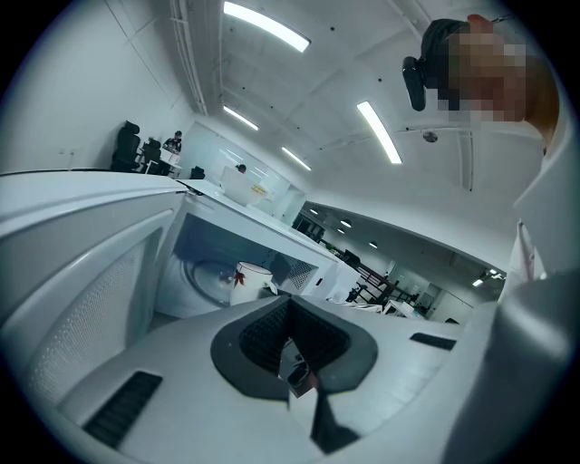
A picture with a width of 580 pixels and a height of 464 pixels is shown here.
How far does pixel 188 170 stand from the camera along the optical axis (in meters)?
3.927

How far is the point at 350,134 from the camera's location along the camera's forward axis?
2936 mm

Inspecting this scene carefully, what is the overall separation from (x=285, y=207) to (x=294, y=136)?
2.689 metres

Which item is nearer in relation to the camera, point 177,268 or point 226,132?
point 177,268

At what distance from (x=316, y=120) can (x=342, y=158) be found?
146.5cm

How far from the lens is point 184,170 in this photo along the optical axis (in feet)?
12.650

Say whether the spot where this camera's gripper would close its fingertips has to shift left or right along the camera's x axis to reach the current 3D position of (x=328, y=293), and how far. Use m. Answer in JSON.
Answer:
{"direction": "right", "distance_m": 0.088}

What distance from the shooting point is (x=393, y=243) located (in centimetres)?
449.5

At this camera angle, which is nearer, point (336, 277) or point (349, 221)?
point (336, 277)

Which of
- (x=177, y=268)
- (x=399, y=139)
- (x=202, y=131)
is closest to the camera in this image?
(x=177, y=268)

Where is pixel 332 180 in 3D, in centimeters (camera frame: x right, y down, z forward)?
(155.1, -175.1, 463.3)

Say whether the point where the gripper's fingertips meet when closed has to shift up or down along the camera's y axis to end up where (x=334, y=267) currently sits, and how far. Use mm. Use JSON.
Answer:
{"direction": "down", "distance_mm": 40}

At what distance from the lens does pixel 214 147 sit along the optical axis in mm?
4125

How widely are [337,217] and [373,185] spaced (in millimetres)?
2163

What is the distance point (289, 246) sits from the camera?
0.246 meters

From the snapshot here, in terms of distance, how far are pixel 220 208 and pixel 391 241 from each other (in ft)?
19.488

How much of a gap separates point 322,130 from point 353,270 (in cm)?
432.2

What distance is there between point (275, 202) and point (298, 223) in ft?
5.920

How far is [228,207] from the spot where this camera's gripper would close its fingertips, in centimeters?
14.0

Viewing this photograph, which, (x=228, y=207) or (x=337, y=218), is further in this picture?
(x=337, y=218)

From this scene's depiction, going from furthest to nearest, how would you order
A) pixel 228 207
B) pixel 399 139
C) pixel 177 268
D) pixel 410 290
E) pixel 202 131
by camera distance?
pixel 410 290 > pixel 202 131 > pixel 399 139 > pixel 177 268 > pixel 228 207

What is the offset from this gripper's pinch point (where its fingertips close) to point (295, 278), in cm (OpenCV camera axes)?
(1.0, 7.5, 23.4)

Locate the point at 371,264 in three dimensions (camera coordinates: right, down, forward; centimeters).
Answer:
(346.4, 146.4, 517.4)

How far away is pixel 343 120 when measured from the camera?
8.552 ft

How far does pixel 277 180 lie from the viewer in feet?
17.204

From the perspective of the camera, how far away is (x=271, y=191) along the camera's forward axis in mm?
5245

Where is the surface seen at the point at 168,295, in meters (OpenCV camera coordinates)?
(-0.226, 0.125, 0.192)
